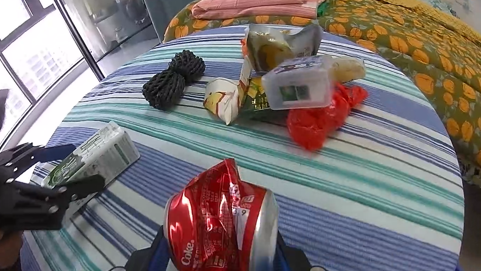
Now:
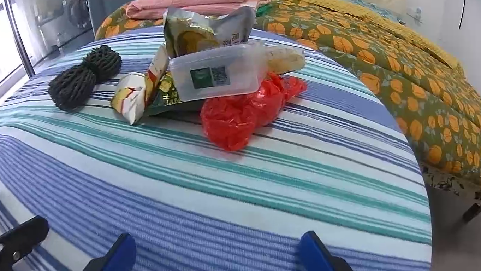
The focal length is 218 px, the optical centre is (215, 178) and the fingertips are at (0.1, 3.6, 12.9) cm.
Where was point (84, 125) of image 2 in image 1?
[182, 123]
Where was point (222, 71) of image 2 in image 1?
[304, 89]
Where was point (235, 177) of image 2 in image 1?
[314, 171]
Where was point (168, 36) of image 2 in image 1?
[250, 48]
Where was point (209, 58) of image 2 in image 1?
[294, 77]
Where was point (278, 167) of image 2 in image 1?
[345, 165]
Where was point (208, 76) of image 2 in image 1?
[293, 93]
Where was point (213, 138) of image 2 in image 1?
[296, 140]
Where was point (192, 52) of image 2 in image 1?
[274, 66]
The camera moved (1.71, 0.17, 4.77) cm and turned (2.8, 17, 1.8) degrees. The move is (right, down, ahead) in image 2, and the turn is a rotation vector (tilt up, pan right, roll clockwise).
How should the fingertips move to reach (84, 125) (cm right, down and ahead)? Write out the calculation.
Match in image 1: (182, 123)
Lens distortion: too large to triangulate
Depth by eye ~ 18.0 cm
Right of the camera ~ -12.8 cm
Down from the camera ~ -5.2 cm
From the fingertips = (right, down, depth) - fingertips = (-12.8, -5.2, 18.0) - (0.1, 3.6, 12.9) = (-12.9, -8.8, 5.1) cm
Is that point where the fingertips would close? no
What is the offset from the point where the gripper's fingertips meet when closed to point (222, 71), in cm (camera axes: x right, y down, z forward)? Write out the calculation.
Match in image 1: (304, 89)
Lens distortion: too large to triangulate
Depth by eye ~ 12.7 cm
Right of the camera ~ 0.4 cm
Down from the camera ~ -6.9 cm
From the fingertips = (right, down, depth) - fingertips = (0.4, -6.9, 12.7) - (0.1, 3.6, 12.9) = (0.3, -10.5, -0.2) cm
Is that point where the fingertips would close? no
